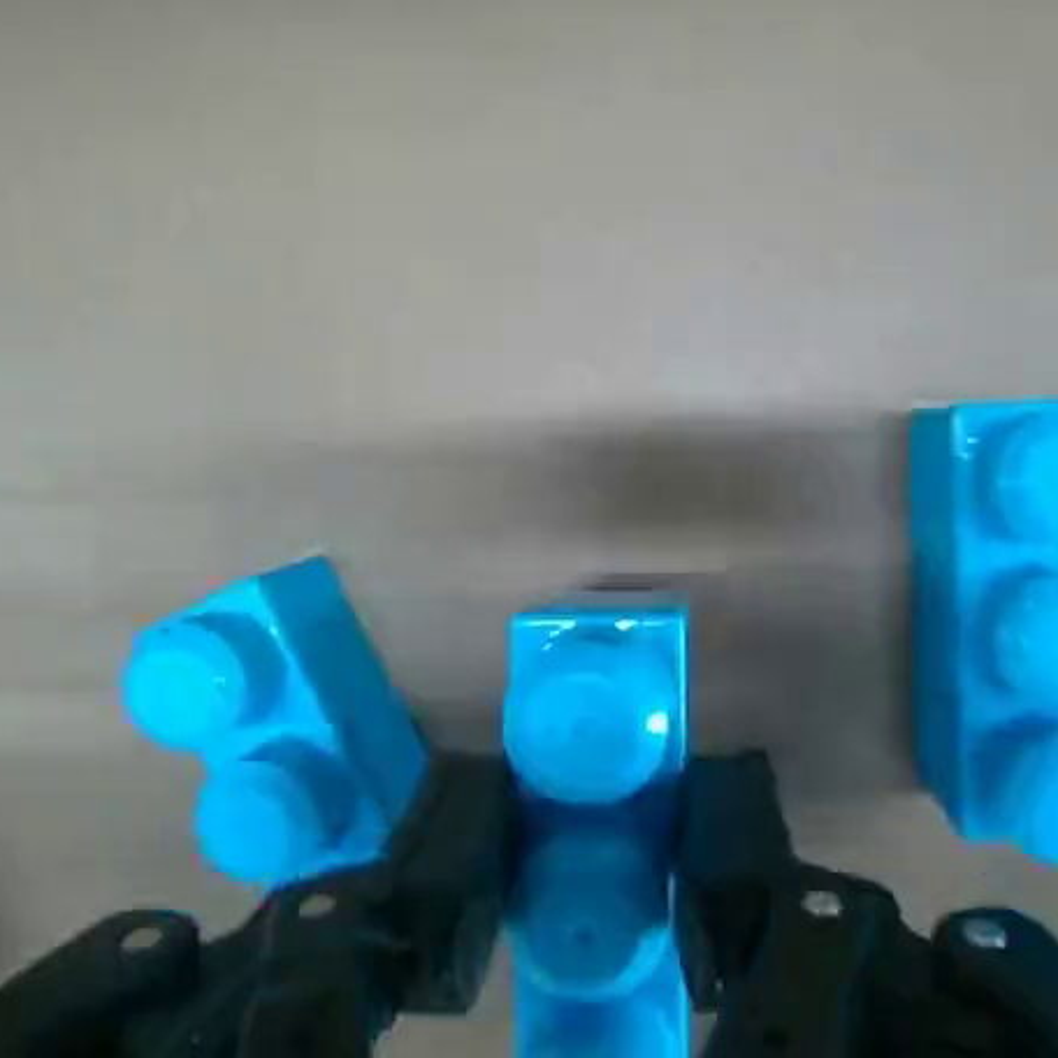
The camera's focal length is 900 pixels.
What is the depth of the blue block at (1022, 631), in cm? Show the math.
Physical size ≈ 9.0 cm
Opposite edges: (1022, 402), (1022, 848)
Size in pixels = 848 − 402 = 446 px
Distance = focal length × physical size / size in pixels = 900 × 9.0 / 446 = 18.2 cm
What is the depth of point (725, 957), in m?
0.11
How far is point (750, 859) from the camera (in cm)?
11.3
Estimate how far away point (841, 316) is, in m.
0.22
